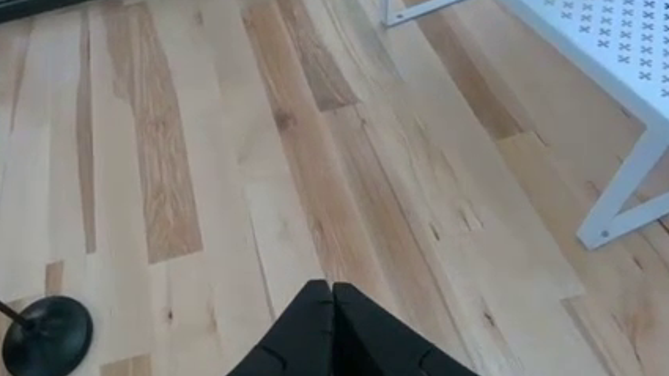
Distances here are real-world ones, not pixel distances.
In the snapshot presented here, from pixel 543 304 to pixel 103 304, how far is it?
0.330 m

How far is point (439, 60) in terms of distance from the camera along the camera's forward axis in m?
0.528

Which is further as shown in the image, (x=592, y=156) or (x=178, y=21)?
(x=178, y=21)

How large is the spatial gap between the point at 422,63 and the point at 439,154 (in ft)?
0.385

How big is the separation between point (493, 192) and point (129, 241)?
0.305 metres

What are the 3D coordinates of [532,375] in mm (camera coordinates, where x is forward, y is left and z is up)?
(344, -130, -124)

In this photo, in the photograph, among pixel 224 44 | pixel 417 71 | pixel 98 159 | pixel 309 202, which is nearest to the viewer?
pixel 309 202

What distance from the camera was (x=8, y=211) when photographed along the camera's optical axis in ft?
1.440

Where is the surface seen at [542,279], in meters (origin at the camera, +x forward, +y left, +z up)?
(0.384, -0.150, -0.067)

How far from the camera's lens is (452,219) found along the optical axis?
1.369ft

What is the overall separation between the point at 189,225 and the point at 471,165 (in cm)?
24.5

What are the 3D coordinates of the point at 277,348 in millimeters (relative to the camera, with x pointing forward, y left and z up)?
(70, 8, -23)

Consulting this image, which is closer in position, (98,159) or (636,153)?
(636,153)

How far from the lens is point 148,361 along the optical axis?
354 mm

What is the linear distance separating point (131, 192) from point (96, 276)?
0.277 ft

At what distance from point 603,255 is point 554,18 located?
0.578 feet

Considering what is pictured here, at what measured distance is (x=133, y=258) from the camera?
40.6 centimetres

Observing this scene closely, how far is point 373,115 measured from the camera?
48.8cm

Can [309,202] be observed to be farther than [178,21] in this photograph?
No

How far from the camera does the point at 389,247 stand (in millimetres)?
404

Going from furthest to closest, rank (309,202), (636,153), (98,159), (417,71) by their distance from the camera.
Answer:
(417,71), (98,159), (309,202), (636,153)

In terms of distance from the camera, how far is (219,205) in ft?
1.424

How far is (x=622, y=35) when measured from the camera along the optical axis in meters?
0.329
